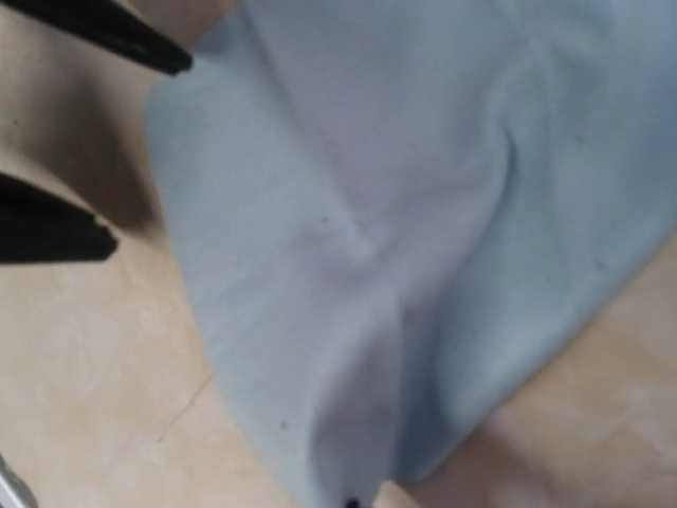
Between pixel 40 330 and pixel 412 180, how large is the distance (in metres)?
0.116

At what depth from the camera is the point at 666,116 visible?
0.093m

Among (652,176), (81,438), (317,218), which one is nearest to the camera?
(652,176)

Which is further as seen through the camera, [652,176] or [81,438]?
[81,438]

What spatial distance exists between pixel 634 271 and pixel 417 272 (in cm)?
4.2

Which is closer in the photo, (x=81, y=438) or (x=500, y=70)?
(x=500, y=70)

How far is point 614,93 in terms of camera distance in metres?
0.096

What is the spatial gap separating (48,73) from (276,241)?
0.302ft

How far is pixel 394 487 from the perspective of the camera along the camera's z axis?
11.3 centimetres

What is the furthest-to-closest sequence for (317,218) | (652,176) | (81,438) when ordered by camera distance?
(81,438), (317,218), (652,176)

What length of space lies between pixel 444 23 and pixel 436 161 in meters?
0.030

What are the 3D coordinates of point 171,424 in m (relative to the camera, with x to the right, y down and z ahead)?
(-0.041, 0.044, 0.132)

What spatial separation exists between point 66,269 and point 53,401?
0.133ft

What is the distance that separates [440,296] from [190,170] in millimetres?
67

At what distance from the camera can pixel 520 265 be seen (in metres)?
0.100

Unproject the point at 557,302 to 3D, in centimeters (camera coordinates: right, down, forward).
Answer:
(4.3, 0.9, 9.8)

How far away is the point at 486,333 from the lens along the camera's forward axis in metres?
0.102

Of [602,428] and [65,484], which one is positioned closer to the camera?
[602,428]

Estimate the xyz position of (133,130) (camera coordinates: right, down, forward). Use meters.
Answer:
(-0.052, -0.032, 0.134)

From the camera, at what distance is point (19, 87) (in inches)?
5.89

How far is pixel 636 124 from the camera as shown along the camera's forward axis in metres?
0.095

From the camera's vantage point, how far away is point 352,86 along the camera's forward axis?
11.4 centimetres

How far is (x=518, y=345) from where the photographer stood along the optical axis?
9.9 centimetres
